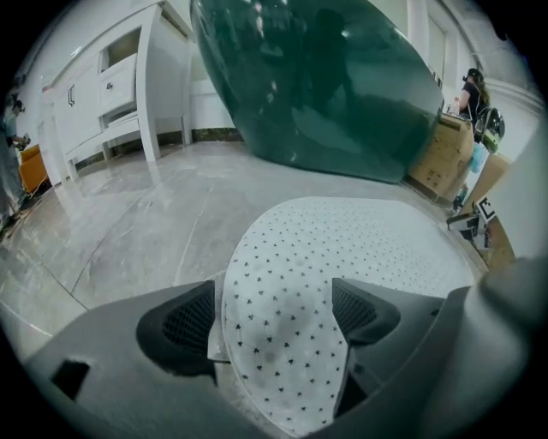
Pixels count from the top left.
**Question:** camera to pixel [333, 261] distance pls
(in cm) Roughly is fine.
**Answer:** about 15 centimeters

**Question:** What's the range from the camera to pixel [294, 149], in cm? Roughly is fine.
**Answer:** about 37 centimeters

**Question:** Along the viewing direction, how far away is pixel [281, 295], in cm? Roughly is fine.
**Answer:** about 11 centimeters

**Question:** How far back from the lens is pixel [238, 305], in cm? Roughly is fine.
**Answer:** about 10 centimeters

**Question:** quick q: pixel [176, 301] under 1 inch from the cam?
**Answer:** nope

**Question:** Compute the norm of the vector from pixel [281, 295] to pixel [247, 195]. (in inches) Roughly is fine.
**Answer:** about 8 inches

